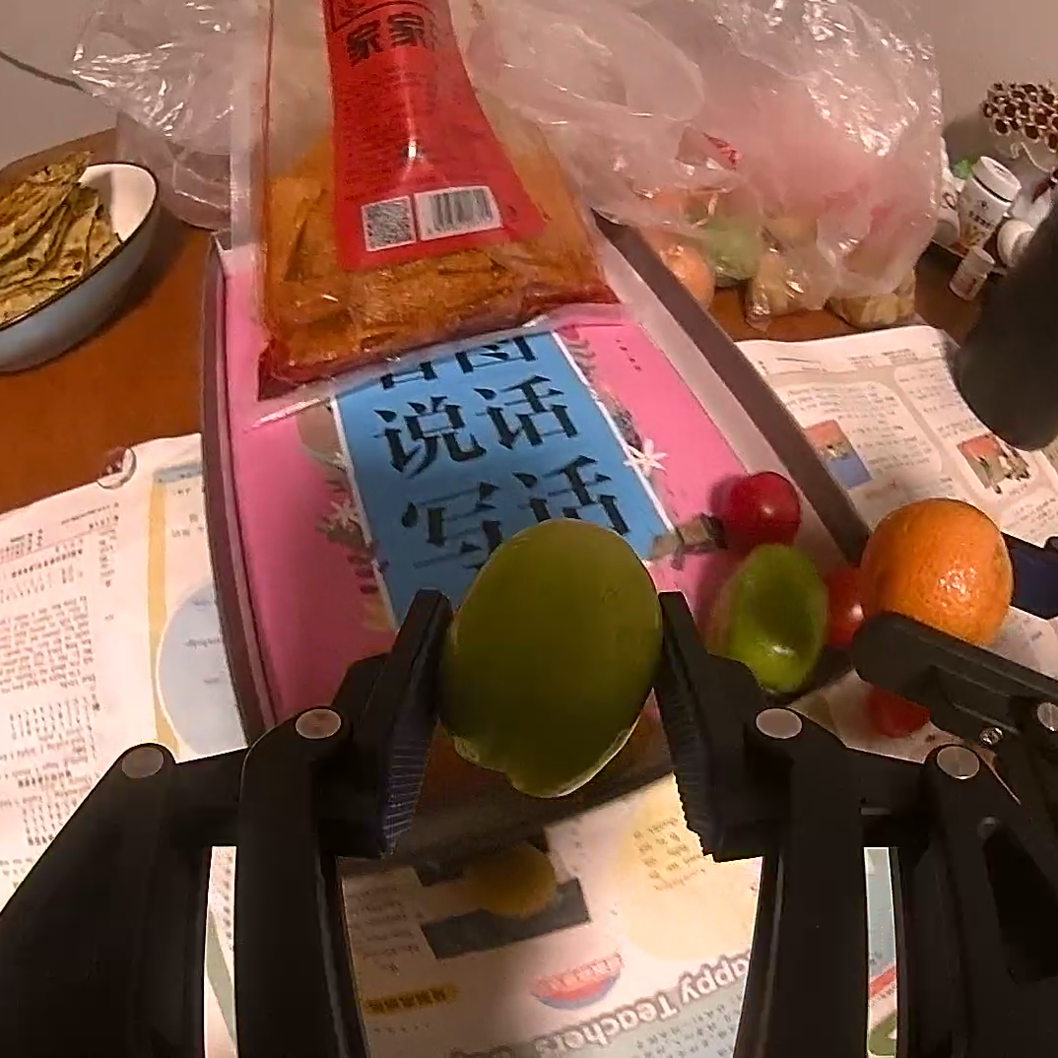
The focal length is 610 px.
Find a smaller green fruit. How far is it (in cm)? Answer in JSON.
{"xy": [772, 606], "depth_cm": 17.9}
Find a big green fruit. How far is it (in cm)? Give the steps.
Location: (554, 637)
Edges: (461, 604), (644, 703)
Size in the image = √((644 − 461)² + (703 − 604)²) = 208 px
Real size ≈ 3.5 cm
Distance = focal length × real size / size in the image = 610 × 3.5 / 208 = 10.3 cm
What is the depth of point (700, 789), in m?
0.072
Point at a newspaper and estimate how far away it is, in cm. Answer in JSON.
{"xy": [876, 402], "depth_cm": 33.0}
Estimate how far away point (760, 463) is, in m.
0.263
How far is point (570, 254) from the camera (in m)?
0.289
